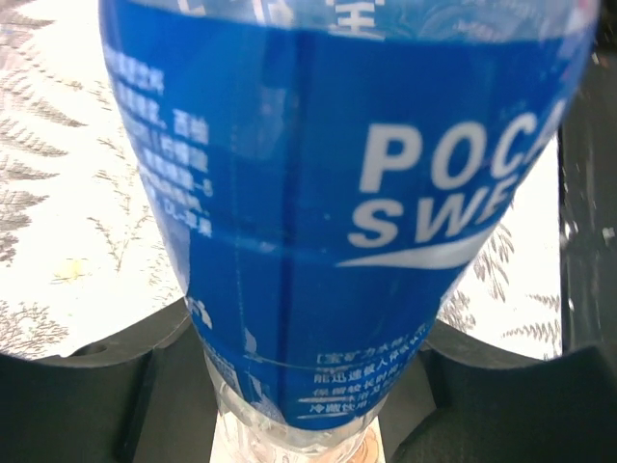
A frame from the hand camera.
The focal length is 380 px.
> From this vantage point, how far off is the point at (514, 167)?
51 mm
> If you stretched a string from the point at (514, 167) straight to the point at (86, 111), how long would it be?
222 mm
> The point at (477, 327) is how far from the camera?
206 mm
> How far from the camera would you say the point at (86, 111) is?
206 mm
